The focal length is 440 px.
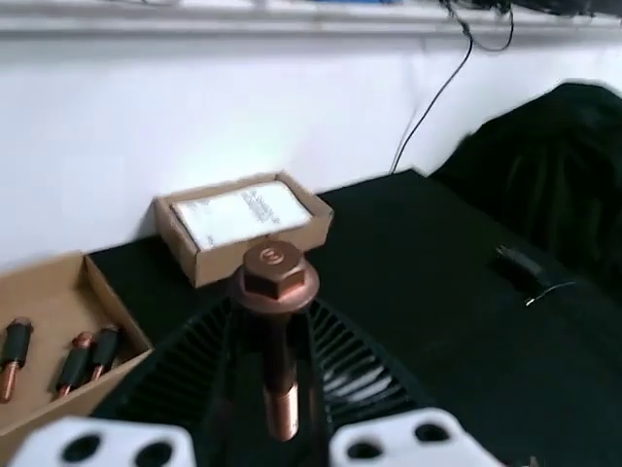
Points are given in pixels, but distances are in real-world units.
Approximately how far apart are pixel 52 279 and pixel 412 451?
41.1 centimetres

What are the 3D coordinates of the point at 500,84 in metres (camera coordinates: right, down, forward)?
(0.331, -0.240, 0.745)

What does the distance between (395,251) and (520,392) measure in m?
0.205

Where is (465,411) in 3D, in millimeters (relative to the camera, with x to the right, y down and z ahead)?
(147, 166, 401)

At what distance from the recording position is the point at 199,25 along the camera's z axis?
382mm

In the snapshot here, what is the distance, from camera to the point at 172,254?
0.477 m

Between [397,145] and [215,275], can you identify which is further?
[397,145]

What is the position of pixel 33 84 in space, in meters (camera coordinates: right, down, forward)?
(-0.216, -0.115, 0.356)

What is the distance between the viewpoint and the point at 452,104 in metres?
0.701

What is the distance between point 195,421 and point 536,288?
57.3 centimetres

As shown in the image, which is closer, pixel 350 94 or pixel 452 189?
pixel 350 94

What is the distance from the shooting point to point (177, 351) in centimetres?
9.6

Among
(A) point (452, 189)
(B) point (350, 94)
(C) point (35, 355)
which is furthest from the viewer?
(A) point (452, 189)

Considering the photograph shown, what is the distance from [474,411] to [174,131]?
391 millimetres

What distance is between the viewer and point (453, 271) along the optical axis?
0.554 m

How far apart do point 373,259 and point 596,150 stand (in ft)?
1.382

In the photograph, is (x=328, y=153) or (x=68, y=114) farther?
(x=328, y=153)

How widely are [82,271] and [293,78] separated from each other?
0.970 feet

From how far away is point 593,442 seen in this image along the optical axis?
0.404m

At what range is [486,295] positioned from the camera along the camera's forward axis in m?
0.531

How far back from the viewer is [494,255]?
599 mm

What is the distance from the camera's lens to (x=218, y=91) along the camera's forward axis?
0.448 meters

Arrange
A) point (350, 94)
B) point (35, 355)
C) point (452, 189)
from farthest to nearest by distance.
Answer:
point (452, 189) > point (350, 94) > point (35, 355)
